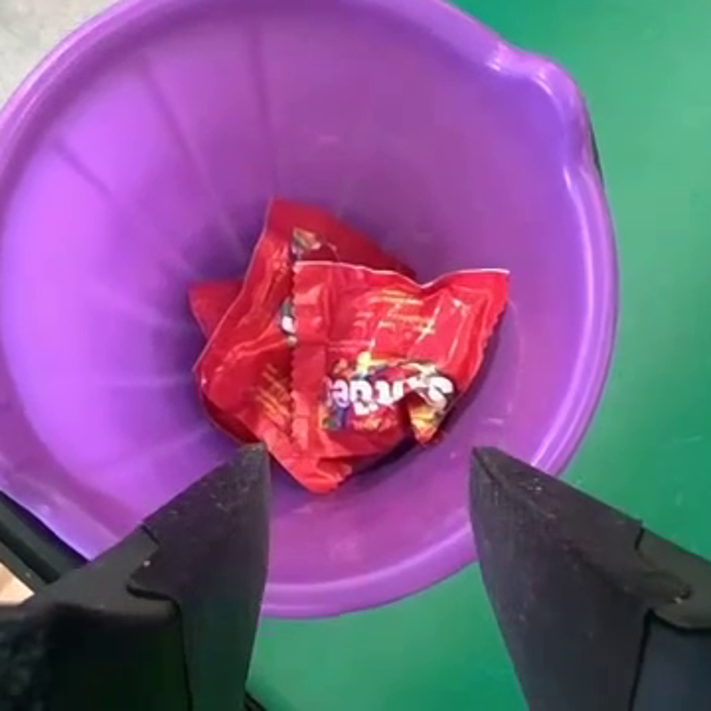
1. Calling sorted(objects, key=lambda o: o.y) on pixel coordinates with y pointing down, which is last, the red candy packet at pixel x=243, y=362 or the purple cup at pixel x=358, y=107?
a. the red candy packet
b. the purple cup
a.
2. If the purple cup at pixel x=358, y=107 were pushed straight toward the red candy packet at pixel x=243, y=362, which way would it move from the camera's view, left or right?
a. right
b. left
b.
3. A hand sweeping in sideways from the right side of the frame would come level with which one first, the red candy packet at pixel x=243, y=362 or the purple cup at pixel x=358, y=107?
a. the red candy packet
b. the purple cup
b.
